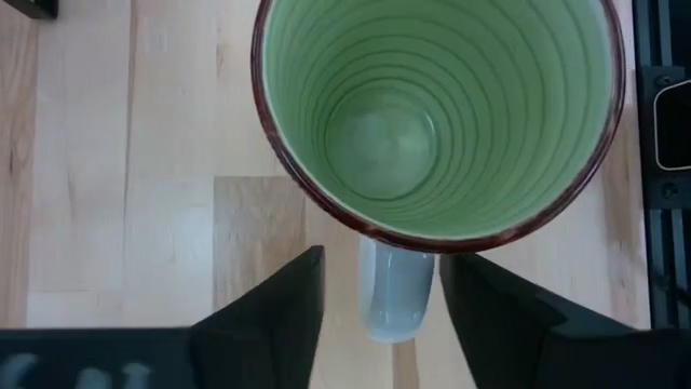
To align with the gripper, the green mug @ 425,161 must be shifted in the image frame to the left.
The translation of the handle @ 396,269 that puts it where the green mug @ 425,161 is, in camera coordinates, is 2 centimeters to the right, 4 centimeters up and 7 centimeters forward.
